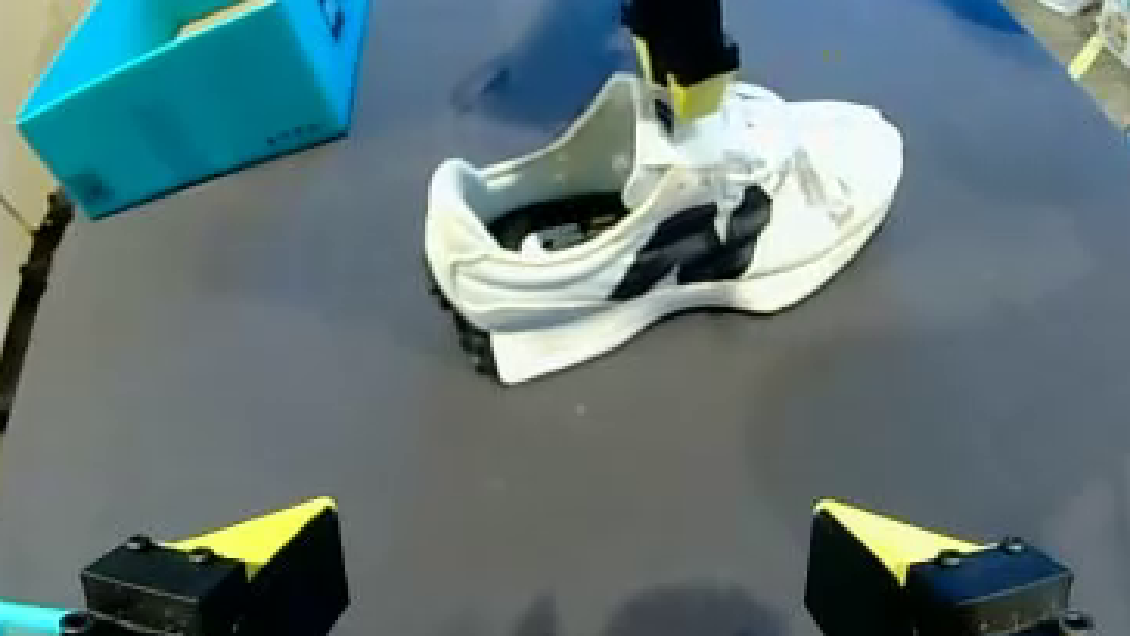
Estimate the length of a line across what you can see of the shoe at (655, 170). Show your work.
True span ≈ 12.9 cm
Edge pixels: (629, 75), (694, 308)
Span in pixels = √((694 − 629)² + (308 − 75)²) = 242 px
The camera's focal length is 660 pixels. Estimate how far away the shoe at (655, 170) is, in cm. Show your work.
Distance = focal length × true span ÷ span in pixels = 660 × 12.9 ÷ 242 = 35.2 cm
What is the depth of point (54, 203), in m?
1.798
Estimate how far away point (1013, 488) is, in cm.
27.7
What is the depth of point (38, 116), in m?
0.417
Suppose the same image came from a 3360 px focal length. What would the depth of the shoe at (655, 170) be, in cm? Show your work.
Distance = focal length × true span ÷ span in pixels = 3360 × 12.9 ÷ 242 = 179.1 cm
